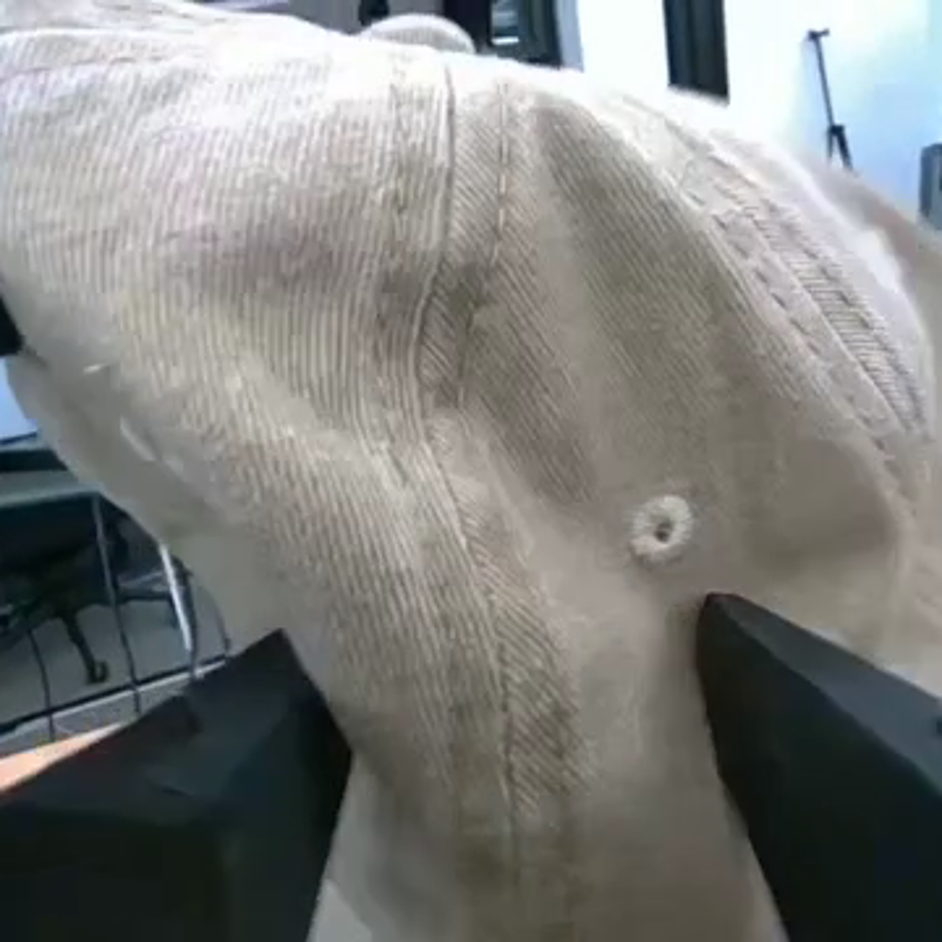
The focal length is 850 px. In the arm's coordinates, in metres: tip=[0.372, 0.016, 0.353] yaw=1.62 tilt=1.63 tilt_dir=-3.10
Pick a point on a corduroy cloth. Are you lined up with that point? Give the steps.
Corduroy cloth: pixel (482, 472)
Spot straight below the gripper: (541, 627)
Offset right in the picture: about -0.003 m
Offset up in the picture: about -0.014 m (measured parallel to the ground, though from here the point appears above the landing spot)
Picture right, in the arm's axes = (cos(yaw), sin(yaw)) = (cos(1.62), sin(1.62)) = (-0.049, 0.999)
Picture up, in the arm's axes = (-sin(yaw), cos(yaw)) = (-0.999, -0.049)
Move = offset right * picture right + offset up * picture up = -0.003 * (-0.049, 0.999) + (-0.014) * (-0.999, -0.049) = (0.014, -0.002) m
Goal = tip + move = (0.372, 0.016) + (0.014, -0.002) = (0.386, 0.014) m
Distance to move = sqrt(0.014^2 + (-0.002)^2) = 0.014 m
Lined up (within 0.02 m)? 0.014 < 0.02, so yes
